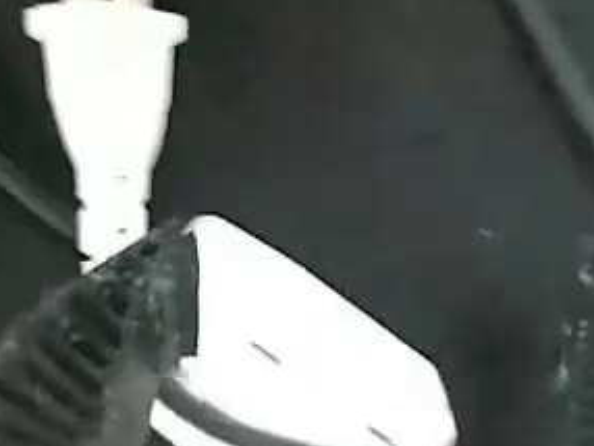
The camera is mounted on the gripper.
(1) Camera-to-white outlet socket @ (304, 415) range?
Solution: 17.0cm
(2) The point at (480, 312) — depth?
Solution: 16.6cm
(3) Between the point at (360, 353) and the white outlet socket @ (304, 415), what's the distance?
Solution: 1.5cm
(4) How far are the point at (9, 316) and the point at (464, 148) from each other?
Solution: 8.3cm
(5) What's the camera's distance to the point at (445, 144)?
Solution: 15.7cm
(6) I want to know how far the point at (9, 316) is from the camera.
Solution: 16.3cm
(7) So how far away from us is the point at (466, 237) in this picture?
Solution: 16.2cm
